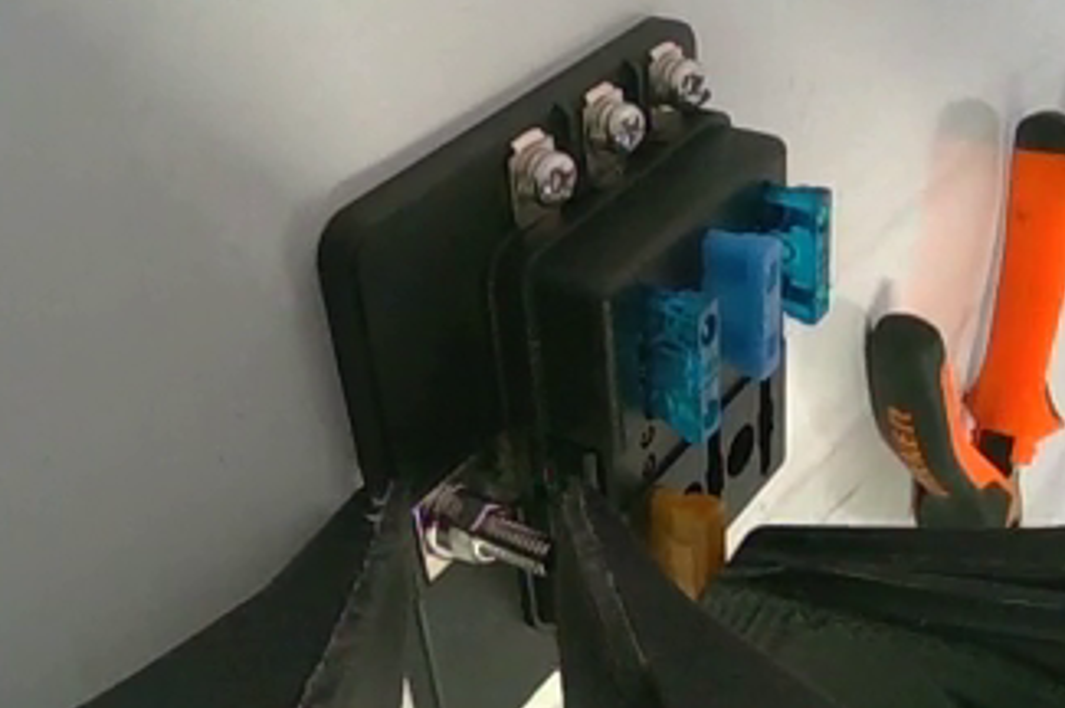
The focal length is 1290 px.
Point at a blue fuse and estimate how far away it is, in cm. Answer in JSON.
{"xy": [738, 263], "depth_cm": 16.1}
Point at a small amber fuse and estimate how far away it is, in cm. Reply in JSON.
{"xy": [689, 532], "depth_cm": 16.5}
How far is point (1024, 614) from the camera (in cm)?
13.5
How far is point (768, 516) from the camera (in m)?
0.259
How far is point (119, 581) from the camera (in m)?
0.127
